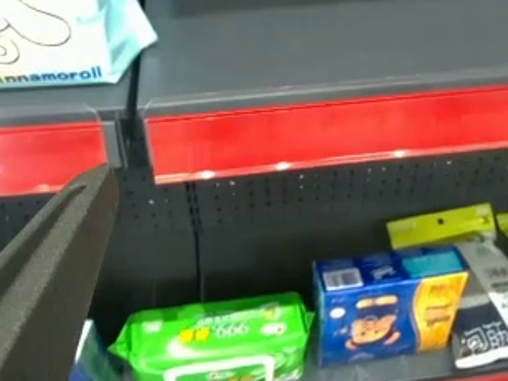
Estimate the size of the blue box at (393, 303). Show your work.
Actual size ≈ 15.9 cm
Opposite edges: (319, 314), (461, 294)
Apparent size = √((461 − 319)² + (314 − 294)²) = 143 px
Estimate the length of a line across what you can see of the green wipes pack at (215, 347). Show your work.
Actual size ≈ 19.2 cm
Opposite edges: (124, 359), (307, 337)
Apparent size = √((307 − 124)² + (359 − 337)²) = 184 px
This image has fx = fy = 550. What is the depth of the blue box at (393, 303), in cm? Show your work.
Distance from the camera = focal length × actual size / apparent size = 550 × 15.9 / 143 = 61.2 cm
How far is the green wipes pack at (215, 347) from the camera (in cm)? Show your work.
Distance from the camera = focal length × actual size / apparent size = 550 × 19.2 / 184 = 57.4 cm
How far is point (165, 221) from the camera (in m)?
0.735
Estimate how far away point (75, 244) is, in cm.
10.7
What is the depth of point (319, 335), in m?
0.606
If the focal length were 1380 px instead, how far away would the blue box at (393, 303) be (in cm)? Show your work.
Distance from the camera = focal length × actual size / apparent size = 1380 × 15.9 / 143 = 153.4 cm
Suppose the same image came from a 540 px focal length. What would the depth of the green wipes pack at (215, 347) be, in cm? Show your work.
Distance from the camera = focal length × actual size / apparent size = 540 × 19.2 / 184 = 56.3 cm
